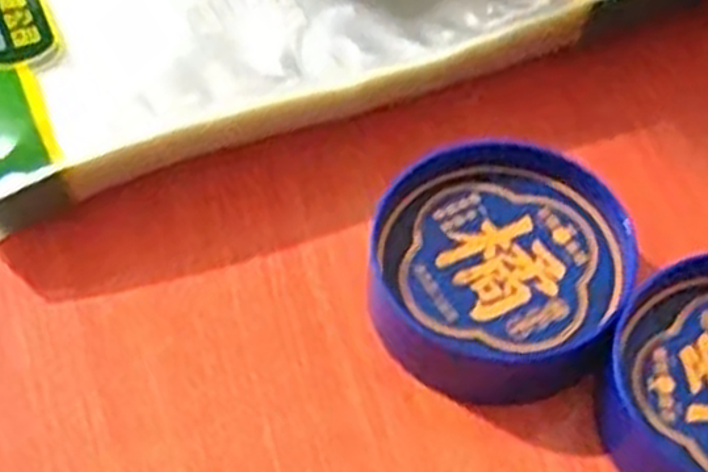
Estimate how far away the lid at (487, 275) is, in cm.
38.4
